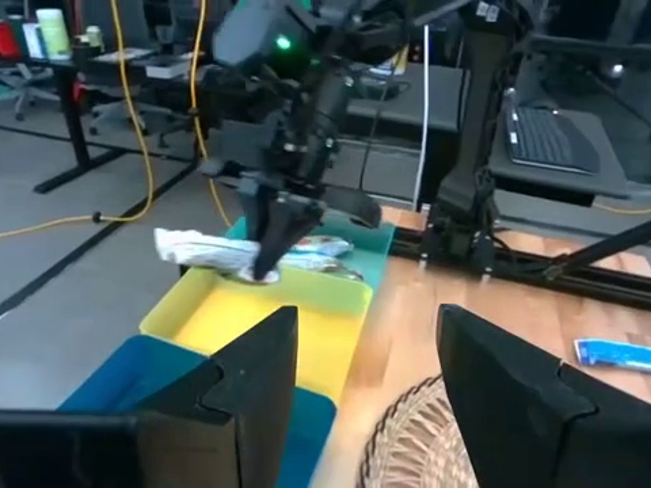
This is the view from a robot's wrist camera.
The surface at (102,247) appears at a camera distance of 2.190 m.
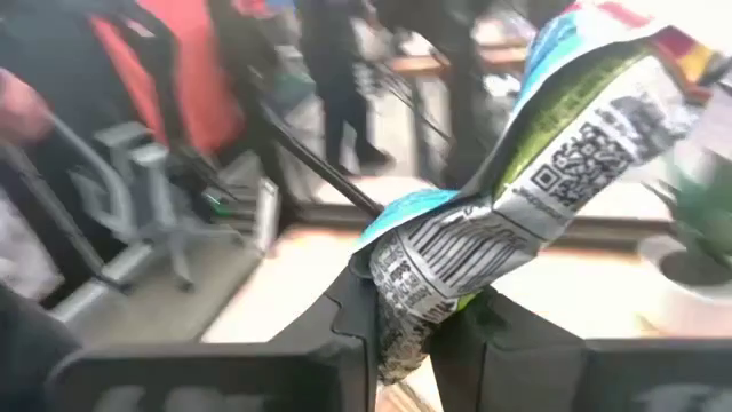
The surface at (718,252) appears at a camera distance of 0.375 m.
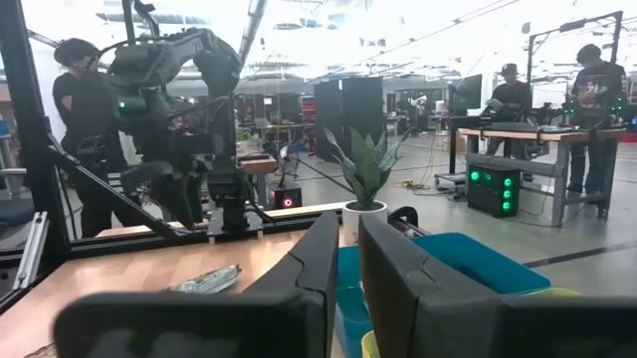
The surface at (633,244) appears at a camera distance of 2.517 m.
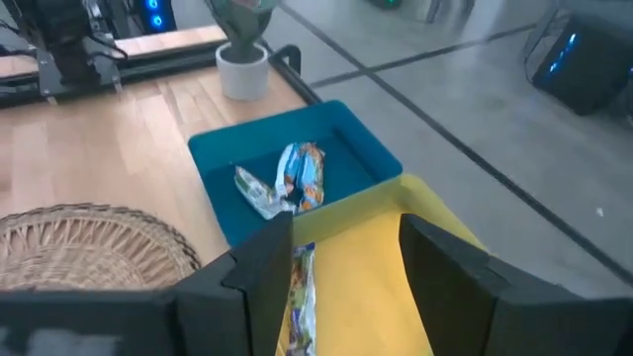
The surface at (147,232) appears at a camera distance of 0.412 m.
